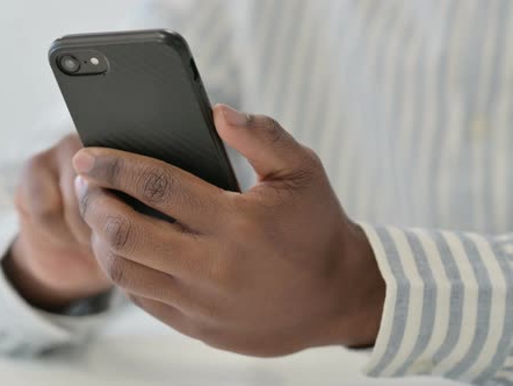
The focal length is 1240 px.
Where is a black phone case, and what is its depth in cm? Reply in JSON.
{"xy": [144, 100], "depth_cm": 58.8}
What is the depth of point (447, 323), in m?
0.621
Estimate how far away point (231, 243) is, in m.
0.575
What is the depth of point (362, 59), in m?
0.927
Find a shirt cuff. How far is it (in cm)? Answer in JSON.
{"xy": [15, 304], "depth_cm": 80.6}
